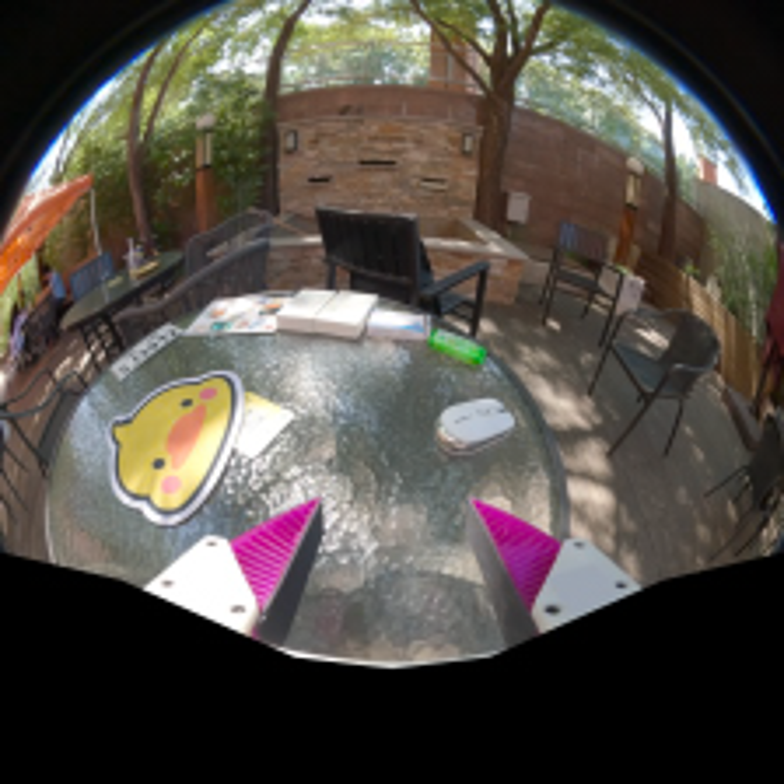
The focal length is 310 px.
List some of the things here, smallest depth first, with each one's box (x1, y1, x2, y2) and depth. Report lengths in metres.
1. yellow duck mouse pad: [108, 371, 245, 525]; 0.294 m
2. white computer mouse: [438, 399, 514, 452]; 0.336 m
3. white power strip: [112, 322, 182, 382]; 0.449 m
4. open white book: [276, 290, 378, 340]; 0.503 m
5. metal patio chair: [112, 238, 270, 350]; 0.804 m
6. black armchair: [315, 206, 490, 336]; 0.938 m
7. metal patio chair: [539, 220, 623, 346]; 2.037 m

